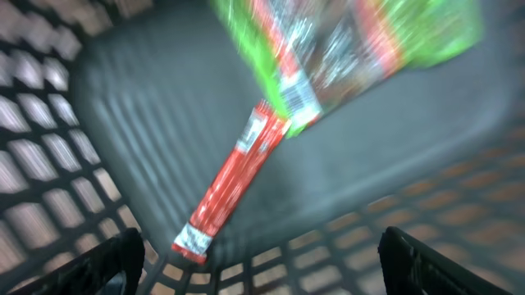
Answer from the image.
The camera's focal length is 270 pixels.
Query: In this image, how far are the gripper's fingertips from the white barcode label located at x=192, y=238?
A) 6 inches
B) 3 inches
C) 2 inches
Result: A
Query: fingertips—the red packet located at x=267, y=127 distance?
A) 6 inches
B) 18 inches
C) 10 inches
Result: A
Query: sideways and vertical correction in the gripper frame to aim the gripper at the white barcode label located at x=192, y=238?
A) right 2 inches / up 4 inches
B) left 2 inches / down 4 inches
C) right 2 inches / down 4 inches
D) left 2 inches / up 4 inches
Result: B
